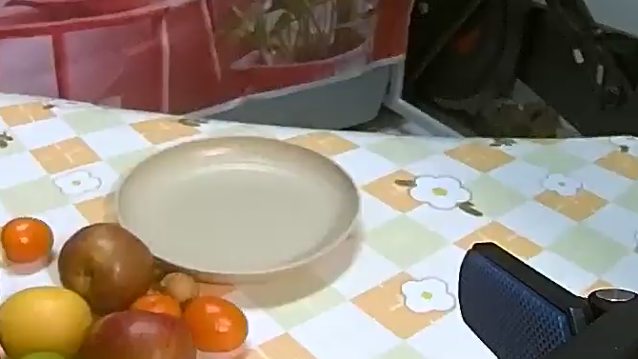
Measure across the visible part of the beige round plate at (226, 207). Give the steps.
Actual size: about 19.8 cm
Opposite edges: (115, 209), (357, 209)
Size in pixels = 357 - 115 = 242 px
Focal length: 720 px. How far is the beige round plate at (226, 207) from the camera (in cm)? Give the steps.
Depth = focal length * actual size / size in pixels = 720 * 19.8 / 242 = 58.9 cm
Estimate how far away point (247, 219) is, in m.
0.59
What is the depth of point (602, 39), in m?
1.16
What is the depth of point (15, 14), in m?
1.12
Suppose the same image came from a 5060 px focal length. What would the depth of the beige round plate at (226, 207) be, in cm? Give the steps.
Depth = focal length * actual size / size in pixels = 5060 * 19.8 / 242 = 414.0 cm
